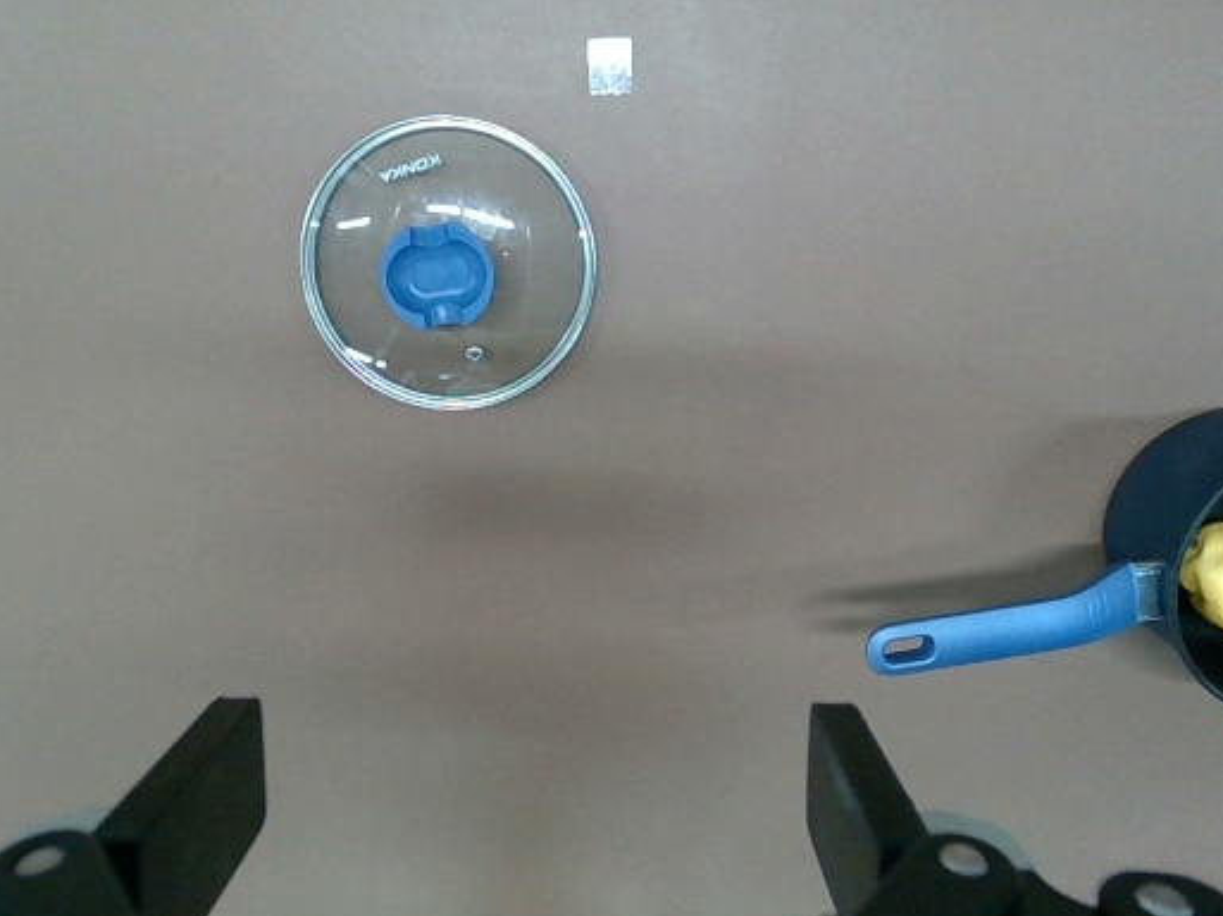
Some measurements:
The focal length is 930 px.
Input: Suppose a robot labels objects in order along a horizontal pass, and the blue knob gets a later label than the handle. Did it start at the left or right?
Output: right
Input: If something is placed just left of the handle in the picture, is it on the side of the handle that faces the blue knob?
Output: yes
